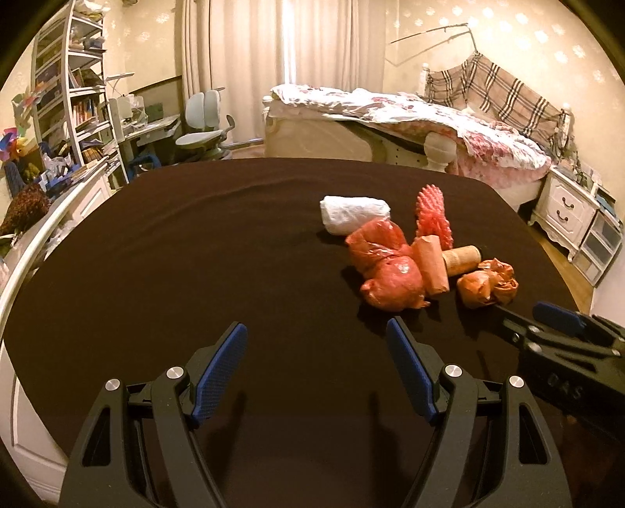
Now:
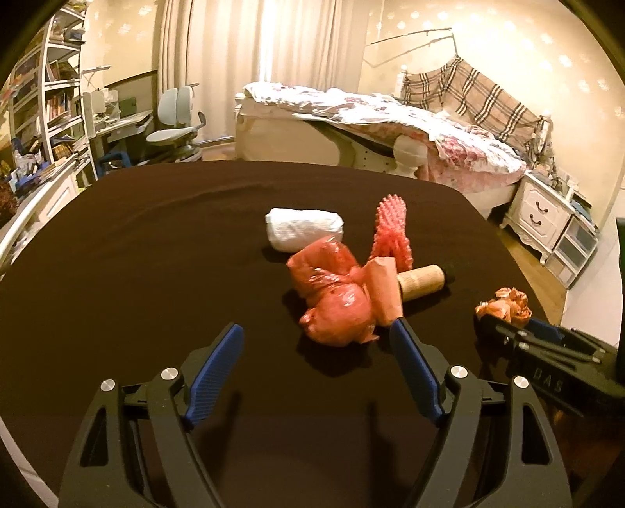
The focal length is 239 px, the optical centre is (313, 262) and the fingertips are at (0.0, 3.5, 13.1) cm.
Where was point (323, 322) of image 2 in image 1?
[383, 288]
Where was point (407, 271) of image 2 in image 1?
[448, 250]
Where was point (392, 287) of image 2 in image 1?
[438, 261]
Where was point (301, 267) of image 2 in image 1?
[360, 243]
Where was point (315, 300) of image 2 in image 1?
[372, 272]
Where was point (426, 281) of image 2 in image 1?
[465, 258]
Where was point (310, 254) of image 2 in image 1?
[367, 231]
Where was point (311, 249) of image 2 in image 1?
[368, 227]
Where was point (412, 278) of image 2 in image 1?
[453, 255]
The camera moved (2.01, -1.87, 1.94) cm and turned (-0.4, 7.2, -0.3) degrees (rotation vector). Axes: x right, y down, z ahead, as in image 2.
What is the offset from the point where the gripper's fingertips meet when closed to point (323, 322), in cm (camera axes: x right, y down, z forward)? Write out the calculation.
Match in image 1: (383, 288)
Lens distortion: small
Corrected for the turn = (383, 288) rotated by (0.4, -7.2, 0.3) degrees = (351, 286)
Parallax in y = 286 - 322 = -36 px
Pixels from centre = 286 - 262 = 24 px
Depth = (focal length * move down - pixels from centre * move ahead) / parallax = (239 * (-1.87) - 24 * 1.94) / (-36) = (-446.93 - 46.56) / (-36) = -493.49 / (-36) = 13.7 cm
Right of the camera = (x - centre x) * depth / focal length = (323 - 313) * 13.7 / 239 = 0.6 cm
Down from the camera = (y - centre y) * depth / focal length = (322 - 262) * 13.7 / 239 = 3.4 cm
Offset = (right, down, depth) - fingertips = (0.6, 3.4, 13.7) - (0.0, 3.5, 13.1) = (0.6, -0.1, 0.6) cm
Between the fingers? maybe
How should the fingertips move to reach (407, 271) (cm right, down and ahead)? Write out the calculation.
Match in image 1: (448, 250)
Lens distortion: too large to triangulate
Estimated depth ~ 18.4 cm
Right of the camera ~ 7.6 cm
Down from the camera ~ 0.7 cm
Offset = (right, down, depth) - fingertips = (7.6, 0.7, 18.4) - (0.0, 3.5, 13.1) = (7.6, -2.8, 5.3) cm
Between the fingers? no
